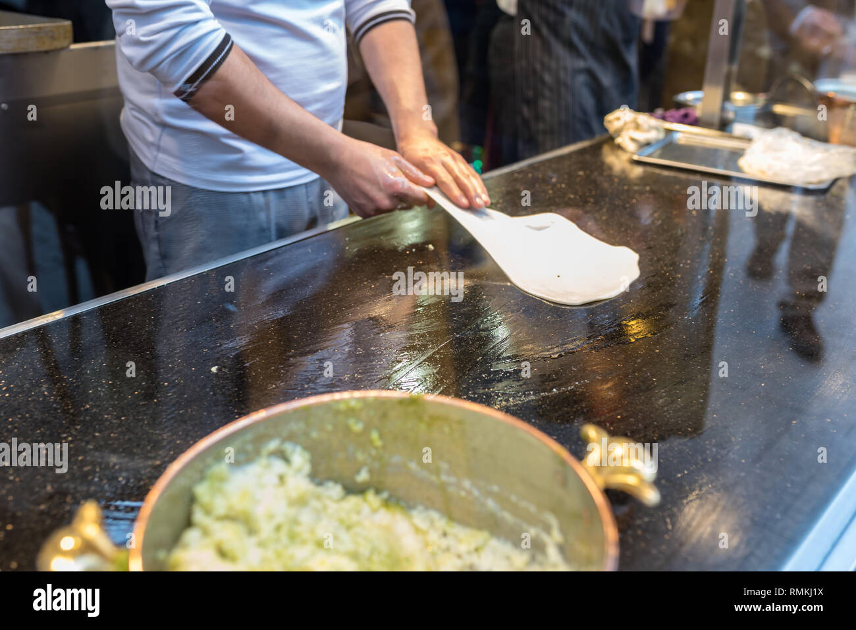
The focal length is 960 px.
Estimate the true distance between pixel (112, 447) and the stainless steel tray at pixel (709, 157). Report lengths in m. Return JSON.
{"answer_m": 1.25}
Give me the range from the camera to the stainless steel tray. Report lengths in m. Return JSON.
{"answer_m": 1.78}
am i right that pixel (529, 395) is further from camera than pixel (382, 177)
Return JSON.
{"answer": false}
distance camera pixel (112, 447)
Report lengths in m. Return JSON.
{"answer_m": 0.93}
